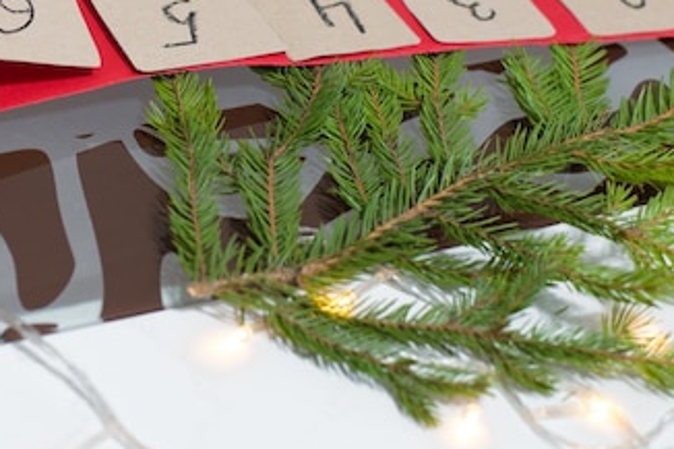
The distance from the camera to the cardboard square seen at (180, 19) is 30 inches.
